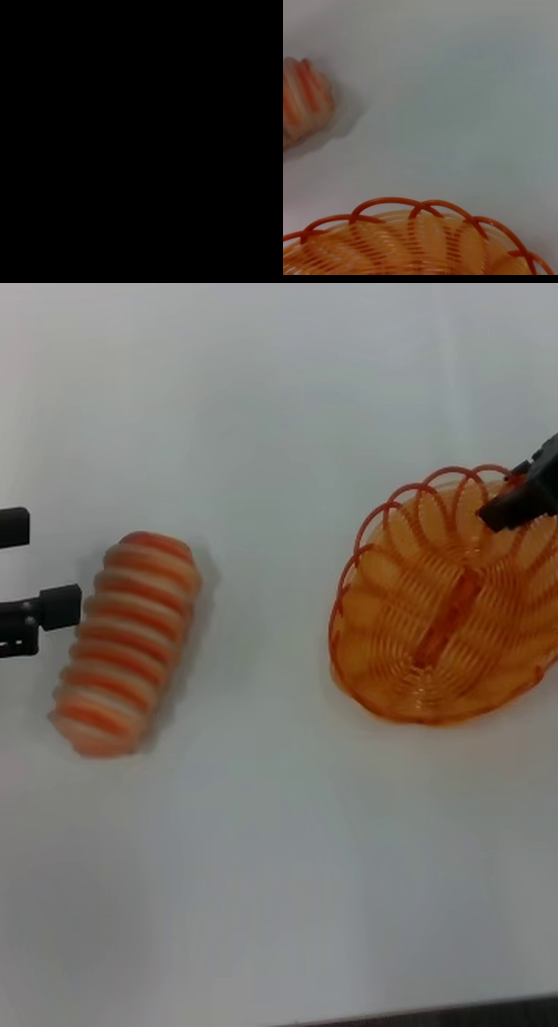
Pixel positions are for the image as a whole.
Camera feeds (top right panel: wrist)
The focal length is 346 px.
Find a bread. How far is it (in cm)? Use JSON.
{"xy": [300, 100], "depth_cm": 25.9}
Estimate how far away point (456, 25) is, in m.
0.30
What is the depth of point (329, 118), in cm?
27.2
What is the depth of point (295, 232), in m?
0.23
